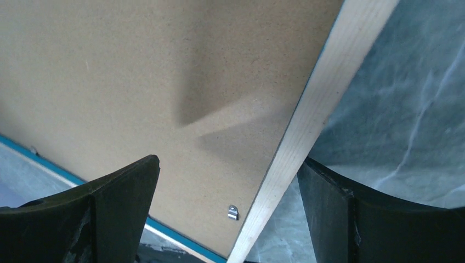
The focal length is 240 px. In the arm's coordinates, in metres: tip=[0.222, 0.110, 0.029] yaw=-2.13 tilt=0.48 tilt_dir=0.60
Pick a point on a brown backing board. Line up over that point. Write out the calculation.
Brown backing board: at (168, 79)
Going straight down, the gripper lands at: (237, 145)
Error right in the image ≈ -0.048 m
Error up in the image ≈ 0.039 m
Image right, in the arm's axes = (cos(yaw), sin(yaw)) = (cos(-2.13), sin(-2.13)) = (-0.531, -0.848)
Image up, in the arm's axes = (-sin(yaw), cos(yaw)) = (0.848, -0.531)
Move = error right · image right + error up · image up = -0.048 · (-0.531, -0.848) + 0.039 · (0.848, -0.531) = (0.059, 0.020) m
Goal = tip + move = (0.222, 0.110) + (0.059, 0.020) = (0.281, 0.130) m
Length of the move = √(0.059² + 0.020²) = 0.062 m
Lined up already (within 0.02 m)? 0.062 ≥ 0.02, so no
